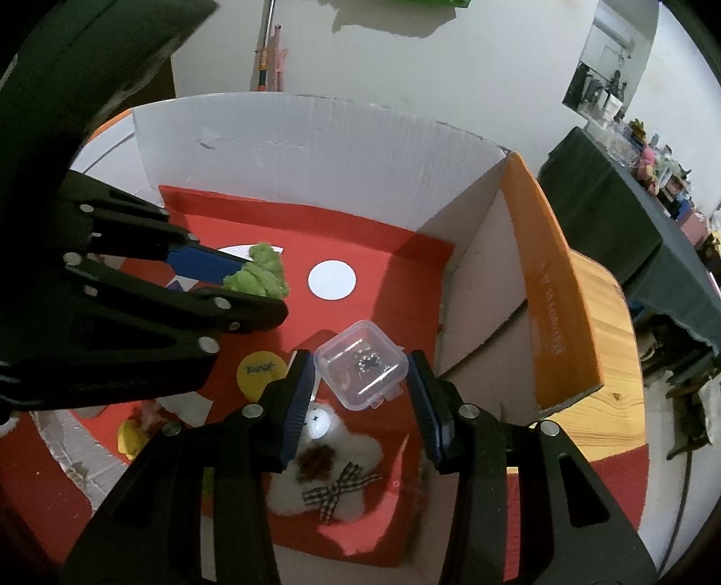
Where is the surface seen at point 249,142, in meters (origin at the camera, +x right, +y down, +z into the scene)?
(-0.073, -0.098, 0.159)

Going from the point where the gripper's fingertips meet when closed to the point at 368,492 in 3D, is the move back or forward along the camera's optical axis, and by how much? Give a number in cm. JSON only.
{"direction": "back", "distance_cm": 1.9}

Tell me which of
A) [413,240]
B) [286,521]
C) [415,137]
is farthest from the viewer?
[413,240]

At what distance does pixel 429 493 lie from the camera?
10.7cm

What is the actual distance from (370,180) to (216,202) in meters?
0.126

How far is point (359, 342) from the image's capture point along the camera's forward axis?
0.399ft

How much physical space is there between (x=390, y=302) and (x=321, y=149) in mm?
108

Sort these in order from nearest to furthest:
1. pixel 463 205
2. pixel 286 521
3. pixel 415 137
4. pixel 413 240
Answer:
pixel 286 521, pixel 415 137, pixel 463 205, pixel 413 240

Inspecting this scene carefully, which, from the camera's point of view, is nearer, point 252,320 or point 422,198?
point 252,320

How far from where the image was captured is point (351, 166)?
0.160 m

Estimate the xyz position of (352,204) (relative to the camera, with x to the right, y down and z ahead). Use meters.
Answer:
(-0.004, -0.055, 0.181)

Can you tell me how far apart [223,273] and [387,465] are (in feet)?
0.445

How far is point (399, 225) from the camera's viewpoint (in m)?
0.183

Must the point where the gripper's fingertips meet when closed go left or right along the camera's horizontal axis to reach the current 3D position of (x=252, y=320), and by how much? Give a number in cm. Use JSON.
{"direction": "left", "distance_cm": 4.8}

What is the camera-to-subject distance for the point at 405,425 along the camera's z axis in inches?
5.43

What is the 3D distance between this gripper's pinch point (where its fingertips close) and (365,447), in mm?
41

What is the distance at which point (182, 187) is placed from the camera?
194 mm

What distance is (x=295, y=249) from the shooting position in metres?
0.200

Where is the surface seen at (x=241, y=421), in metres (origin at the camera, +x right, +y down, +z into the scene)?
(-0.034, 0.039, 0.070)

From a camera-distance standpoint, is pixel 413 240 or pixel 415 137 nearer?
pixel 415 137

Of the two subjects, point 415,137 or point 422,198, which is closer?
point 415,137

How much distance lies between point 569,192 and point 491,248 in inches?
38.37

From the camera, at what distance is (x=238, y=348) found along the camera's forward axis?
155 millimetres

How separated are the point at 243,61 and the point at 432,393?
52.99 inches

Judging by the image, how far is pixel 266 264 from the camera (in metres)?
0.149

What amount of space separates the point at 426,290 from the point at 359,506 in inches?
5.60

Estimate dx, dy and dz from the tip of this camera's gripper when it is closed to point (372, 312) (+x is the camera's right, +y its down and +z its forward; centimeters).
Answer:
(0.8, -2.0, 4.9)
